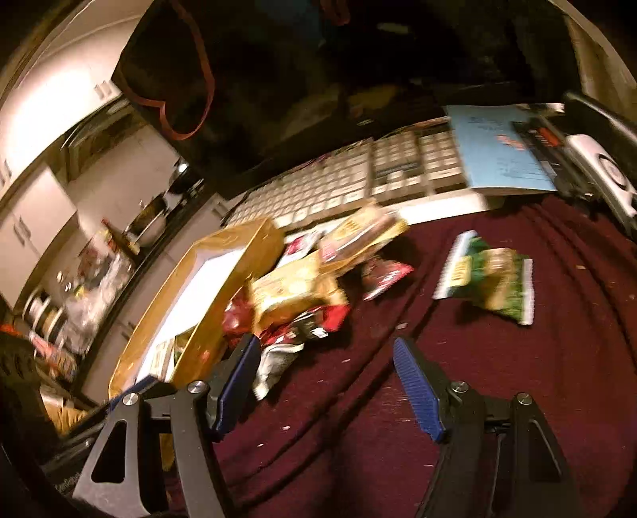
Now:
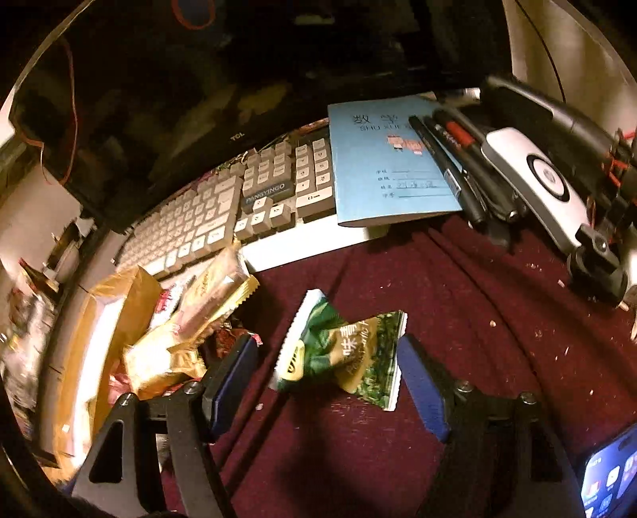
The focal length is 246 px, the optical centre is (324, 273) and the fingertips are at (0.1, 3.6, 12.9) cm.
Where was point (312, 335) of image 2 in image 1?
[475, 252]
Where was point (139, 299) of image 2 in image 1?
[265, 243]
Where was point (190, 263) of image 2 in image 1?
[320, 220]
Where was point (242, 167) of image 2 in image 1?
[372, 148]
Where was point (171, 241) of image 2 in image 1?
[299, 201]
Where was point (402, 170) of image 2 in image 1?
[512, 159]
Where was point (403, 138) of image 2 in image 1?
[509, 137]
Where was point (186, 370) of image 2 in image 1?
[325, 297]
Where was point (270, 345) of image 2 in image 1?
[414, 276]
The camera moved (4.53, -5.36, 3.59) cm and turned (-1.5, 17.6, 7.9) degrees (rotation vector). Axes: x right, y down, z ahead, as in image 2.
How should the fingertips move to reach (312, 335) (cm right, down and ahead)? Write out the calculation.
In image 1: (475, 252)
Lens distortion: too large to triangulate
Estimated depth ≈ 10.7 cm
Right of the camera = (x − centre x) × depth / focal length = (312 − 324) × 10.7 / 246 = -0.5 cm
Down from the camera = (y − centre y) × depth / focal length = (335 − 273) × 10.7 / 246 = 2.7 cm
Offset = (right, down, depth) − fingertips = (-0.5, 2.7, 10.7) − (0.1, 3.6, 12.9) = (-0.6, -0.9, -2.2) cm
Between the fingers? maybe
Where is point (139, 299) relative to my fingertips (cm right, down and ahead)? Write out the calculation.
In image 1: (265, 243)
Lens distortion: too large to triangulate
Estimated depth ≈ 20.7 cm
Right of the camera ≈ -19.8 cm
Down from the camera ≈ 2.8 cm
Offset = (right, down, depth) − fingertips = (-19.8, 2.8, 20.7) − (0.1, 3.6, 12.9) = (-19.9, -0.8, 7.8) cm
Between the fingers? no
